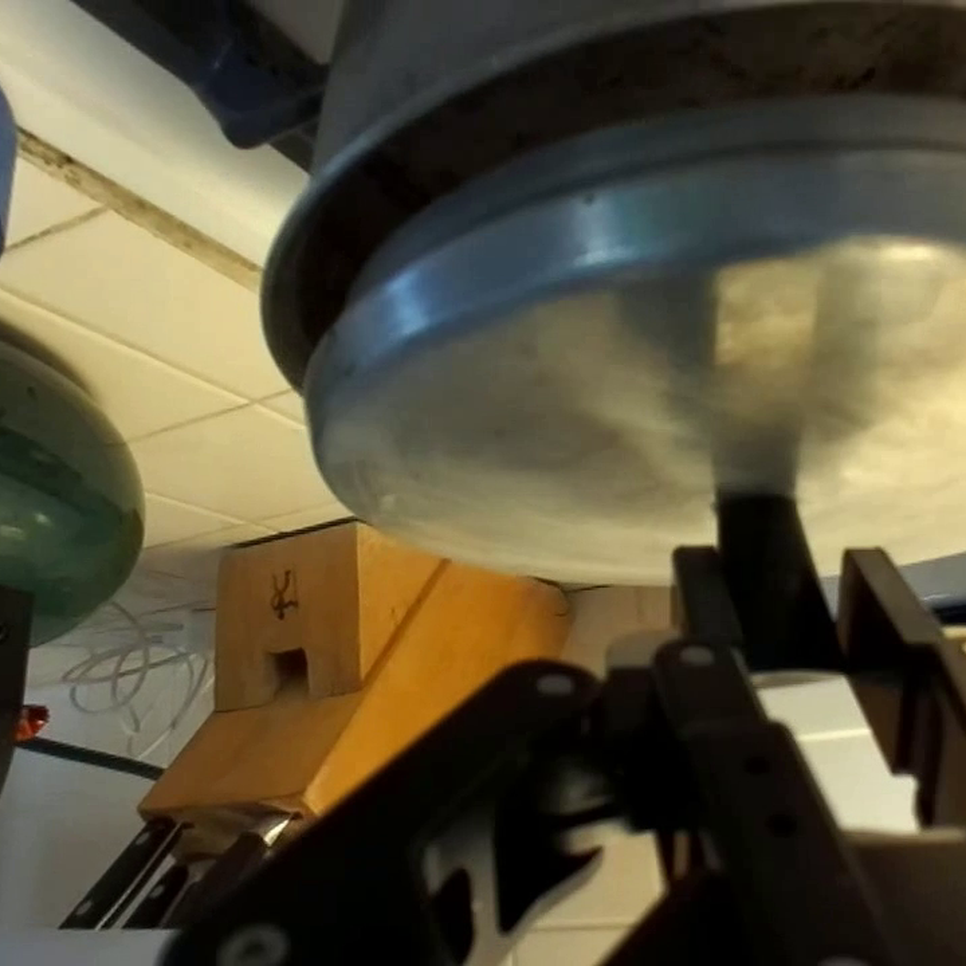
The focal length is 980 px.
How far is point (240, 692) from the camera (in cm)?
50.7
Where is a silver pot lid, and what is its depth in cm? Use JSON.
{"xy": [776, 364], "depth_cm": 12.6}
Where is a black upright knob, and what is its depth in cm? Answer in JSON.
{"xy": [776, 591], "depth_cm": 15.3}
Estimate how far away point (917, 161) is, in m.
0.108
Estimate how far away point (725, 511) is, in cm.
16.4
